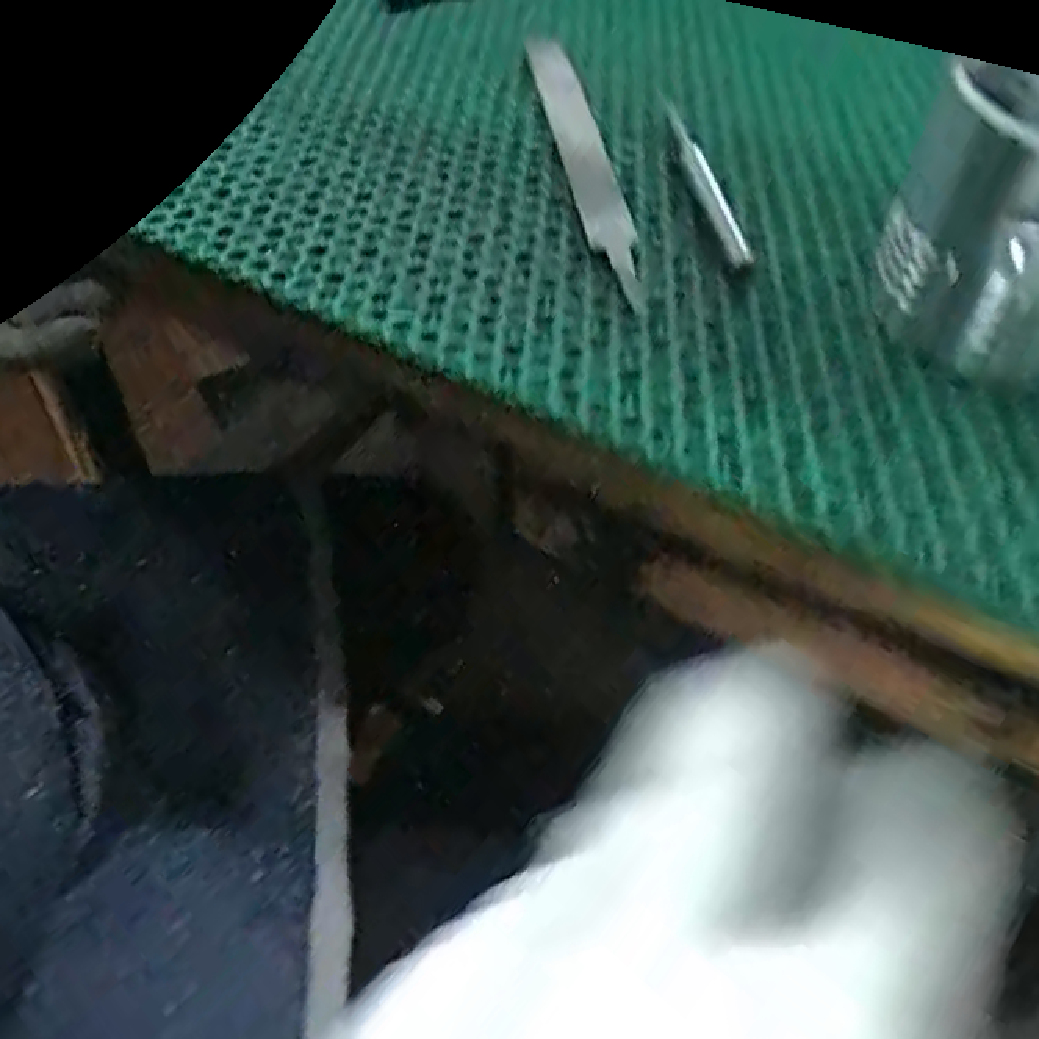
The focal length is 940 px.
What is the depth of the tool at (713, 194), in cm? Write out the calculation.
Opposite edges: (662, 97), (747, 267)
Actual span across the view: about 7.8 cm
Apparent span = sqrt((747 - 662)^2 + (267 - 97)^2) = 190 px
Depth = focal length * actual span / apparent span = 940 * 7.8 / 190 = 38.6 cm
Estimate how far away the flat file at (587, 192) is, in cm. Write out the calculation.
Opposite edges: (545, 38), (638, 313)
Actual span across the view: about 12.6 cm
Apparent span = sqrt((638 - 545)^2 + (313 - 38)^2) = 290 px
Depth = focal length * actual span / apparent span = 940 * 12.6 / 290 = 40.8 cm
